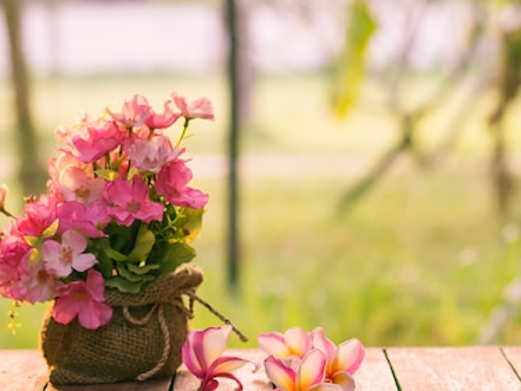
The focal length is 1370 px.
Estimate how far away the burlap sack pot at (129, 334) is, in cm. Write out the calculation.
Edge pixels: (40, 334), (202, 282)
Real size ≈ 35.6 cm
Size in pixels = √((202 - 40)² + (334 - 282)²) = 170 px
Distance = focal length × real size / size in pixels = 1370 × 35.6 / 170 = 286.9 cm
